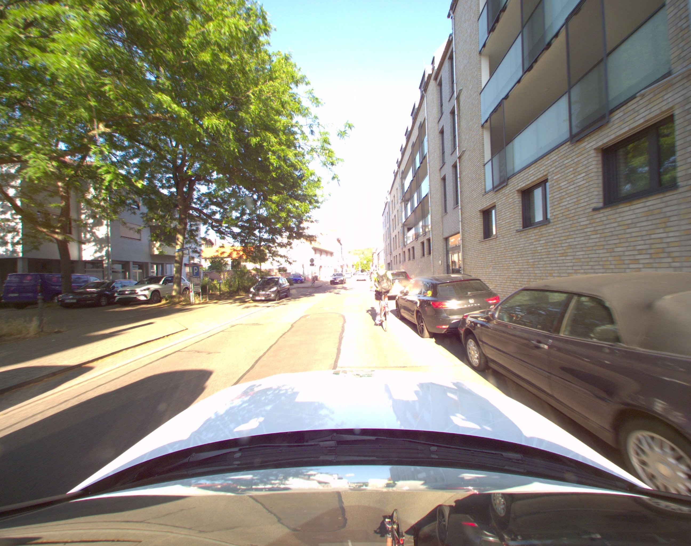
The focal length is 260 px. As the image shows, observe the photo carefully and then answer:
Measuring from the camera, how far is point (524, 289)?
308 cm

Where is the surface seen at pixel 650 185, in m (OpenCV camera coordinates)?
(5.30, -1.50, 4.56)

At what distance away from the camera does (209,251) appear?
54.0 m

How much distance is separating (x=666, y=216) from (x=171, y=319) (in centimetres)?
1292

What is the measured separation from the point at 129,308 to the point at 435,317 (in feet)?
48.5

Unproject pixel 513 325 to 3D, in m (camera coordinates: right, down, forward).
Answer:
(1.93, 0.64, 3.07)

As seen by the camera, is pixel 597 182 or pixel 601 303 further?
pixel 597 182

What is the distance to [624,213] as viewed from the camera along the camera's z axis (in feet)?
15.8

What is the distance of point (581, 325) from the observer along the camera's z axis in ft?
7.40

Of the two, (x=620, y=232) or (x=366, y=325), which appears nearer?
(x=620, y=232)

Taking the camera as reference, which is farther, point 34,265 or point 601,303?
point 34,265

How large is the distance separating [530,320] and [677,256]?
3393 mm

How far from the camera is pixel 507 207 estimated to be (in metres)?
8.60

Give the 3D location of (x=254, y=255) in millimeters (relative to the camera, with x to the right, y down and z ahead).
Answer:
(-7530, -1276, 20366)

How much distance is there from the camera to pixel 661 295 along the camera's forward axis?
1.84m

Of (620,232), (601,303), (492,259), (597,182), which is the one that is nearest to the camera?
(601,303)

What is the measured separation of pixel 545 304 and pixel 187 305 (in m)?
15.4

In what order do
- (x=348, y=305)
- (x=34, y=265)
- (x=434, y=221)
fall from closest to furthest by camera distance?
(x=348, y=305), (x=434, y=221), (x=34, y=265)

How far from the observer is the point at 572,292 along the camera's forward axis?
7.87 ft

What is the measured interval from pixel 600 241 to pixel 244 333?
8552 millimetres

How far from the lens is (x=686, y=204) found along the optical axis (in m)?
3.90

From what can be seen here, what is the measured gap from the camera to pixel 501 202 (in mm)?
8952

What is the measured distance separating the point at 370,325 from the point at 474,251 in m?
6.59
